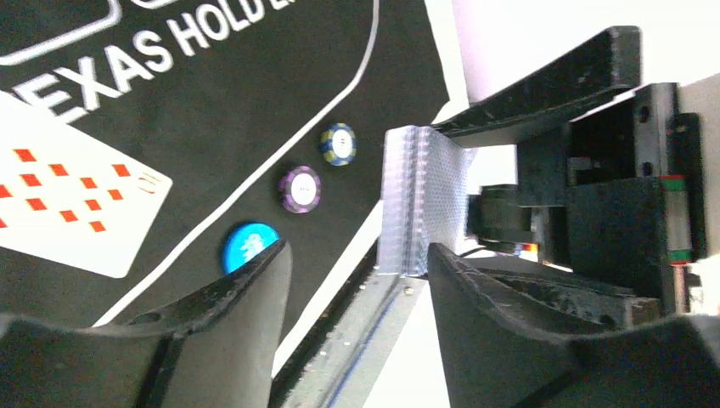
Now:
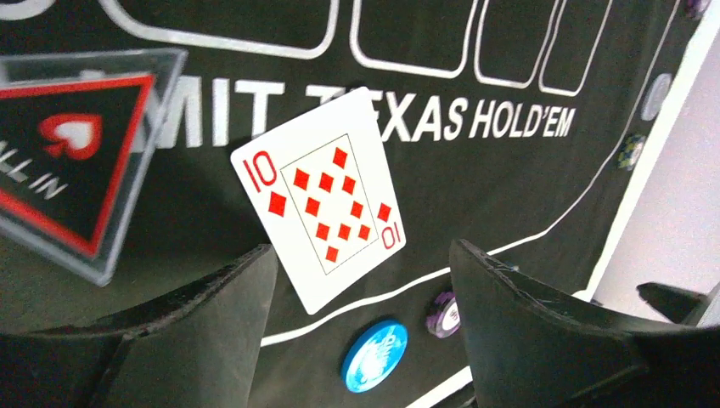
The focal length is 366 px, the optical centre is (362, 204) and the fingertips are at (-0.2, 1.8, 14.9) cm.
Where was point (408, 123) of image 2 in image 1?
[106, 81]
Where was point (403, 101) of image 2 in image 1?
[82, 68]
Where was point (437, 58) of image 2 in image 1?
[84, 13]
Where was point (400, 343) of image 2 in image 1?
[269, 235]
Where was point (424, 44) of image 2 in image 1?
[56, 13]
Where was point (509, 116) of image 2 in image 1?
[218, 15]
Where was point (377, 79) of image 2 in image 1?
[38, 66]
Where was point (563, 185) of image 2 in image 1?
[342, 33]
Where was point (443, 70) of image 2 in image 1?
[101, 22]
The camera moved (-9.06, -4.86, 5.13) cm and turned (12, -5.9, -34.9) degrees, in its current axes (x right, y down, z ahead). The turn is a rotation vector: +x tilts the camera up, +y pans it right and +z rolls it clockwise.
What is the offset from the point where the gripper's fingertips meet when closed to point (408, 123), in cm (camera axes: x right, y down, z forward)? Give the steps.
In image 1: (106, 81)
Lens distortion: small
Without the rotation = (106, 81) rotated by (-12, 5.9, 34.9) degrees = (252, 65)
Disparity in x = 252 - 408 = -156 px
Pixels from centre = 252 - 362 = -110 px
Depth = (focal length · move right - pixels from centre · move ahead) / disparity = (366 · (-9.06) - (-110) · 5.13) / (-156) = (-3315.96 - (-564.3)) / (-156) = -2751.66 / (-156) = 17.6 cm
Right of the camera = (x - centre x) · depth / focal length = (408 - 362) · 17.6 / 366 = 2.2 cm
Down from the camera = (y - centre y) · depth / focal length = (123 - 204) · 17.6 / 366 = -3.9 cm
From the fingertips = (right, down, depth) - fingertips = (2.2, -3.9, 17.6) - (-0.2, 1.8, 14.9) = (2.4, -5.7, 2.7) cm
If I closed now, would that point be between the fingertips? no
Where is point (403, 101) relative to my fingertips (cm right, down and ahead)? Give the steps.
In image 1: (82, 68)
Lens distortion: small
Without the rotation = (82, 68) rotated by (-12, 5.9, 34.9) degrees = (243, 46)
Disparity in x = 243 - 403 = -160 px
Pixels from centre = 243 - 362 = -119 px
Depth = (focal length · move right - pixels from centre · move ahead) / disparity = (366 · (-9.06) - (-119) · 5.13) / (-160) = (-3315.96 - (-610.47)) / (-160) = -2705.49 / (-160) = 16.9 cm
Right of the camera = (x - centre x) · depth / focal length = (403 - 362) · 16.9 / 366 = 1.9 cm
Down from the camera = (y - centre y) · depth / focal length = (101 - 204) · 16.9 / 366 = -4.8 cm
From the fingertips = (right, down, depth) - fingertips = (1.9, -4.8, 16.9) - (-0.2, 1.8, 14.9) = (2.1, -6.6, 2.0) cm
If I closed now, would that point be between the fingertips? no
